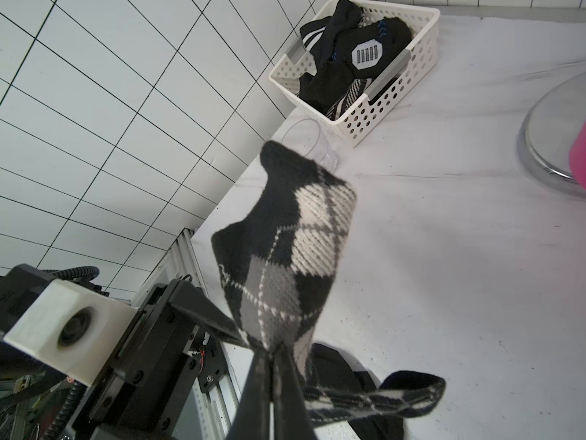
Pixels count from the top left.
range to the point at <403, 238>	37 centimetres
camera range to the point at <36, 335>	10 centimetres
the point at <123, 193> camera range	56 centimetres
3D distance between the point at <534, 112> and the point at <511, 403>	31 centimetres
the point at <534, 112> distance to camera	33 centimetres
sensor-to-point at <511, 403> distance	26 centimetres
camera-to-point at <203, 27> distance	48 centimetres
